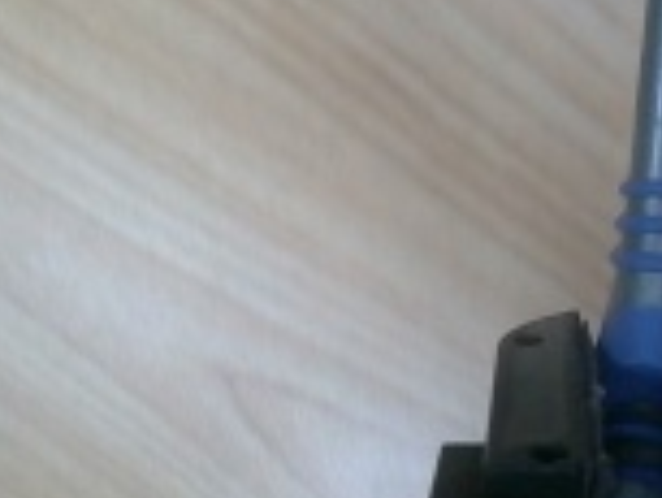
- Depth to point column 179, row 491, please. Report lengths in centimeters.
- 16.6 centimetres
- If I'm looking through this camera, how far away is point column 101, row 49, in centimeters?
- 17.3 centimetres
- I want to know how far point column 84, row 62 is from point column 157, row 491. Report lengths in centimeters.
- 7.3 centimetres
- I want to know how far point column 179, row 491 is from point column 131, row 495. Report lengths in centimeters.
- 0.8 centimetres
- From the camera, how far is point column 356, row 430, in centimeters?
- 15.9 centimetres
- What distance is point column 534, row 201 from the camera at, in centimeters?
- 15.3 centimetres
